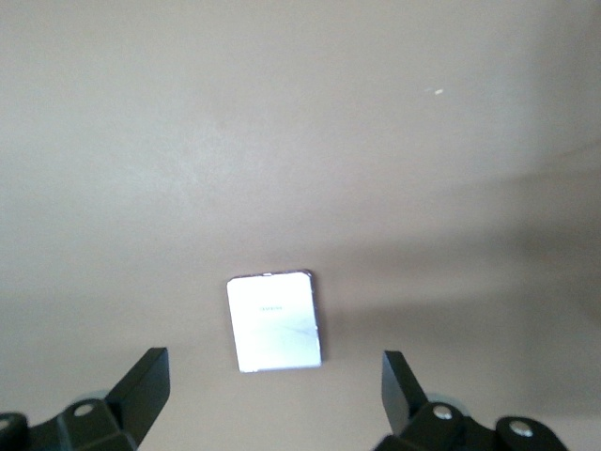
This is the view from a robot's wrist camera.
Q: Tell me the distance from the viewpoint to the spot at [97, 369].
A: 34.7 centimeters
Q: Estimate the camera's range to the spot at [304, 225].
A: 32.4 centimeters
Q: So how far away from us is the spot at [573, 226] in this picture?
A: 30.8 centimeters
Q: I want to know how far the spot at [14, 101] is from the camera.
A: 32.9 centimeters
Q: Depth to the spot at [210, 101], please.
A: 31.8 centimeters
